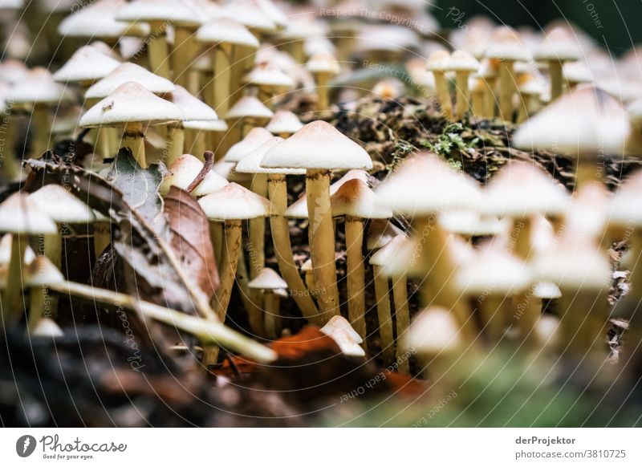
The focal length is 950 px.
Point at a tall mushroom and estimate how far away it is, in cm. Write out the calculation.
Location: (318, 167)
Endpoints: (314, 122), (328, 318)
Size in pixels = sqrt((328 - 314)**2 + (318 - 122)**2) = 196 px
Actual size ~ 6.9 cm
Depth = focal length * actual size / size in pixels = 950 * 6.9 / 196 = 33.4 cm
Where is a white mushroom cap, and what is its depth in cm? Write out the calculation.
Location: (578, 125)
Endpoints: (514, 134), (627, 118)
Size in pixels = sqrt((627 - 514)**2 + (134 - 118)**2) = 114 px
Actual size ~ 3.9 cm
Depth = focal length * actual size / size in pixels = 950 * 3.9 / 114 = 32.5 cm
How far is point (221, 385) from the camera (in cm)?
33.7
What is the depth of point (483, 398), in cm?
32.0
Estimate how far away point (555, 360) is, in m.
0.34
